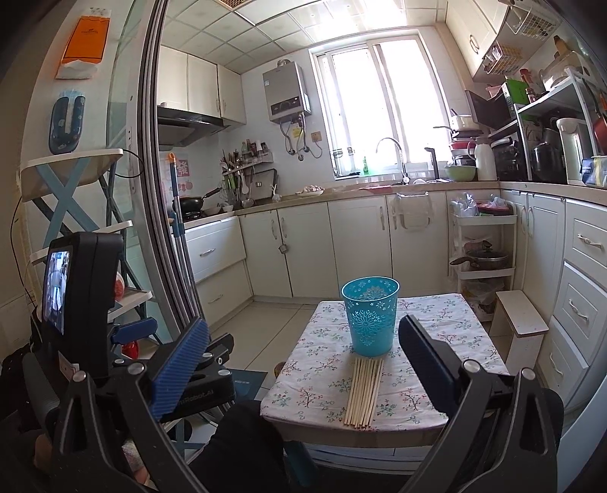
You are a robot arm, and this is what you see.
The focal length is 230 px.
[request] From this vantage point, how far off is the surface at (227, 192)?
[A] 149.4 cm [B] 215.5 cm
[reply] B
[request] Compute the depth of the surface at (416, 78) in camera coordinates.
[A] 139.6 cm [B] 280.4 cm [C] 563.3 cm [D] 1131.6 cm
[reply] A
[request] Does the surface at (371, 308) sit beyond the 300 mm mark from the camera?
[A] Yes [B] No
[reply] A
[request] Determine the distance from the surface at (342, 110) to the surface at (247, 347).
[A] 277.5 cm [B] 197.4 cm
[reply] B
